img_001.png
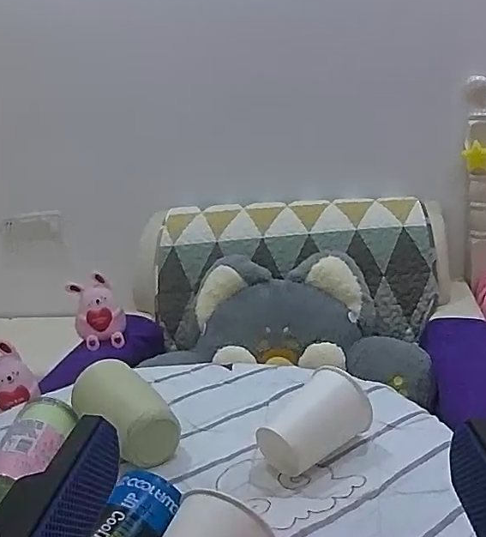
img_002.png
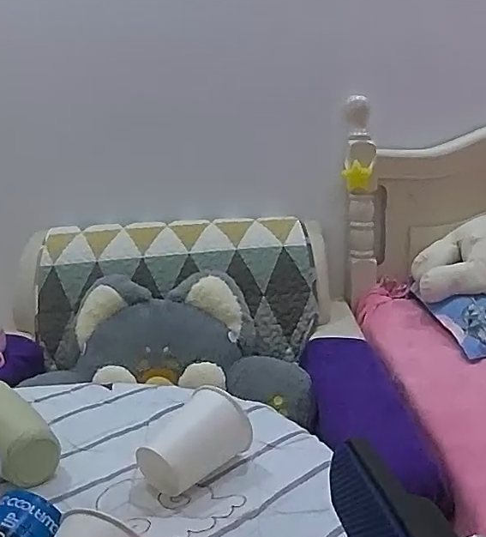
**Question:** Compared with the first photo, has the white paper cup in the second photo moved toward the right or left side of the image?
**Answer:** left

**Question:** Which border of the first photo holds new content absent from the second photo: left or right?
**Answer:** left

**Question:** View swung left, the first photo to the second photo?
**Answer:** no

